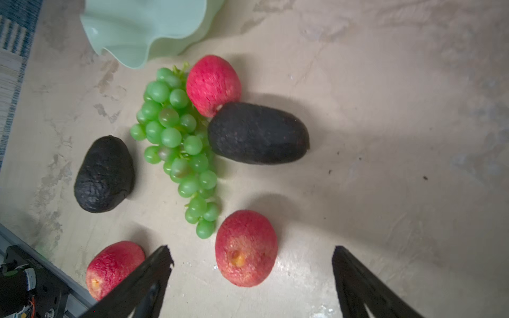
Which way and how far, horizontally and vertically, to line the fingers up with the pale green fruit bowl @ column 124, row 25?
Answer:
Shift it 17.3 cm left and 12.8 cm up.
How much more forward travel do the fingers need to be level with the pale green fruit bowl @ column 124, row 25?
Answer:
23.9 cm more.
